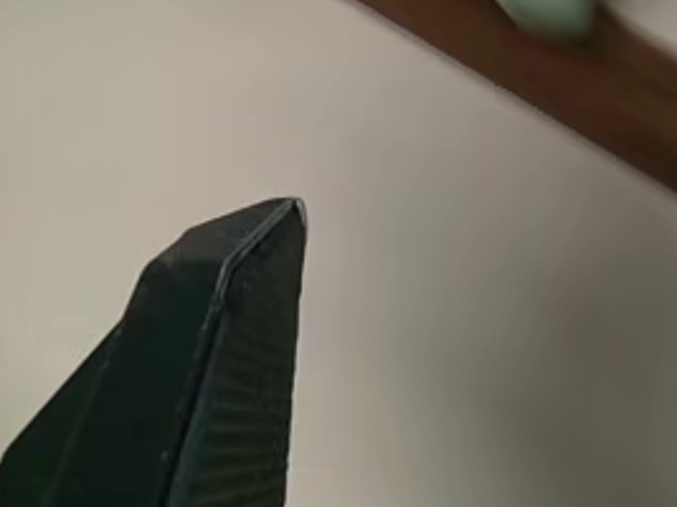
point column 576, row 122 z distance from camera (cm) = 24.7
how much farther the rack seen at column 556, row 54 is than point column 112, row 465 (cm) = 17.7
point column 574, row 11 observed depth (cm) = 21.4
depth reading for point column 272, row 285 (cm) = 8.7
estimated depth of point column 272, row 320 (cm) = 8.6
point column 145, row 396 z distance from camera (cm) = 6.9
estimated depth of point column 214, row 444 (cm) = 7.0
